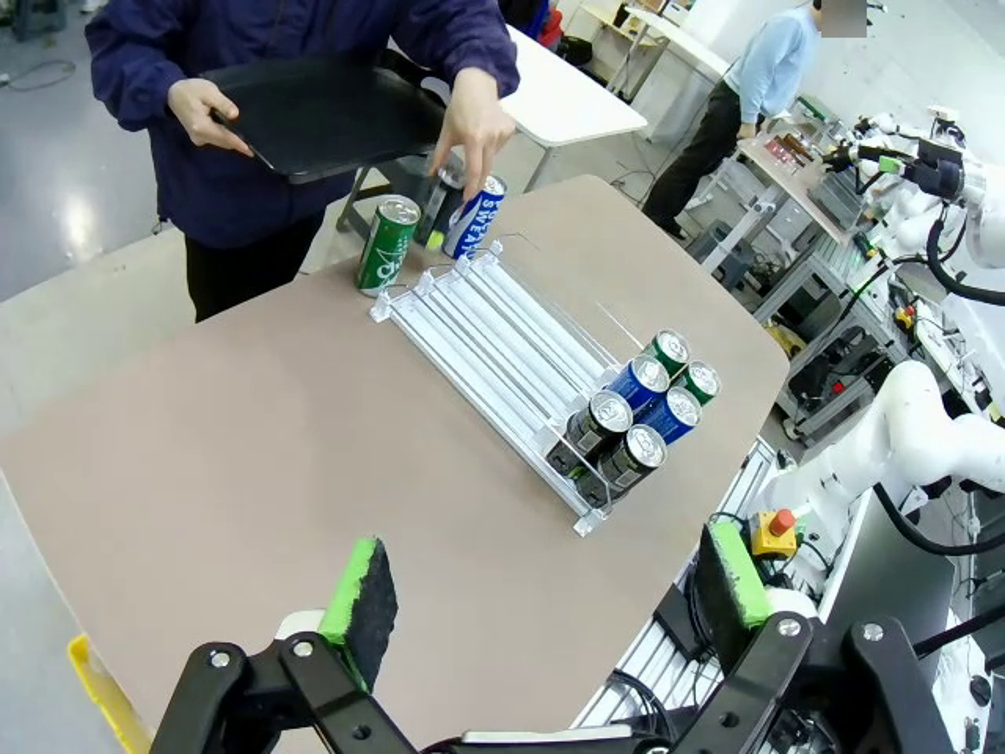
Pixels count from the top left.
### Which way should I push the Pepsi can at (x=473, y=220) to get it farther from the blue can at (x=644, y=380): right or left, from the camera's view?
left

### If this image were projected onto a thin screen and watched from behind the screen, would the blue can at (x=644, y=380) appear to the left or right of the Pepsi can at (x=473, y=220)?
left

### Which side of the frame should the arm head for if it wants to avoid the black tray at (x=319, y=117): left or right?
right

